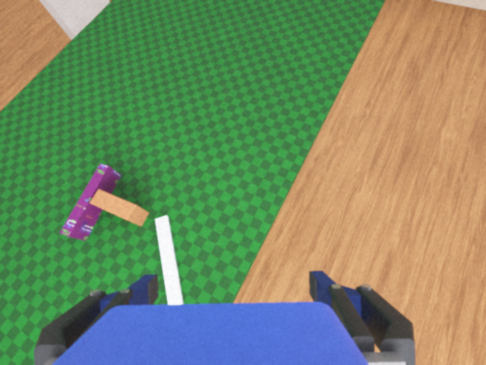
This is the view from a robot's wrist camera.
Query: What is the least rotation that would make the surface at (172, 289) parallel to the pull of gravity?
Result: 90 deg
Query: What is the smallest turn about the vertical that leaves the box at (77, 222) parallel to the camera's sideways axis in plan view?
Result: 71 deg
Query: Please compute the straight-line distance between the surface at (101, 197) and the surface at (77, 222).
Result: 5.1 cm
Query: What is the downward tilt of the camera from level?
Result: 66 deg
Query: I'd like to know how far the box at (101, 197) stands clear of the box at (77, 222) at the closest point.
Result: 0.7 cm
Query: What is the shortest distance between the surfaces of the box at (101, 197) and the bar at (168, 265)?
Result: 1.8 cm
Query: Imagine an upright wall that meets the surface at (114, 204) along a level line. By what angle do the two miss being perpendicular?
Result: 0 deg
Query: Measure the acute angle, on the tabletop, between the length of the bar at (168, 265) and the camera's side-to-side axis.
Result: 74 deg
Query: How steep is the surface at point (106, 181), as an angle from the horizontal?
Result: 90 deg
